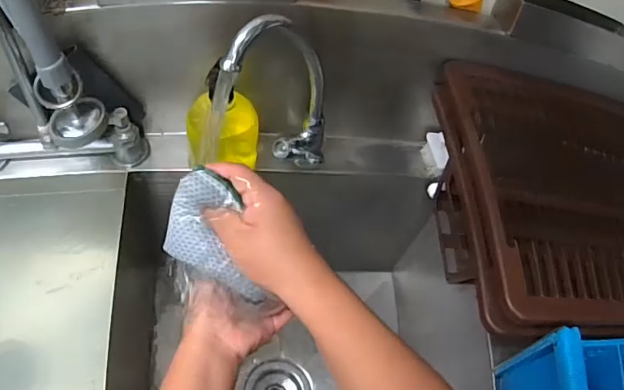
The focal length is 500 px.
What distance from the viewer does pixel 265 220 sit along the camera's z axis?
35.2 centimetres

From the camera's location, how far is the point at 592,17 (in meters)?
0.537

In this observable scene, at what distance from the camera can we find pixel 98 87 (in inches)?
20.32

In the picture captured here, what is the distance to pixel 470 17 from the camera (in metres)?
0.558

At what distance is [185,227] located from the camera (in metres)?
0.362

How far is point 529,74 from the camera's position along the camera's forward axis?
1.829 feet

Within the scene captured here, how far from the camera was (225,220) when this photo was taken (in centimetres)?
35.7
